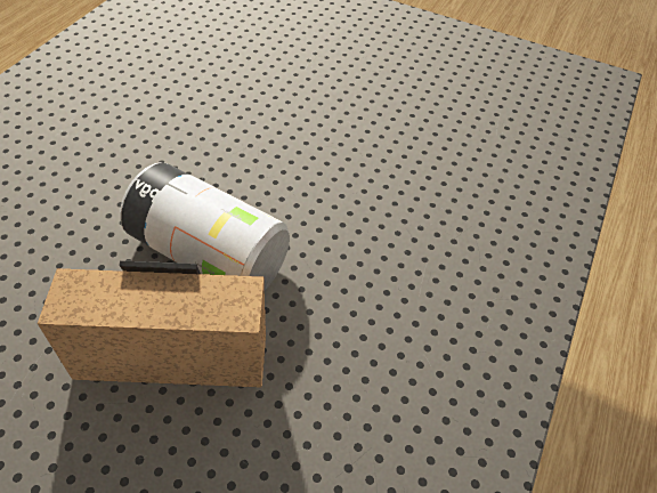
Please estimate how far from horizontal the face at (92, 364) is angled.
90°

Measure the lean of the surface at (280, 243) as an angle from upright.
0°

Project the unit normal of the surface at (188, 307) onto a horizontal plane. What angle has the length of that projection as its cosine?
90°

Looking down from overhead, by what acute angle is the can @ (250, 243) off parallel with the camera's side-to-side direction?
30°

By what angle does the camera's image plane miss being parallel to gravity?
53°

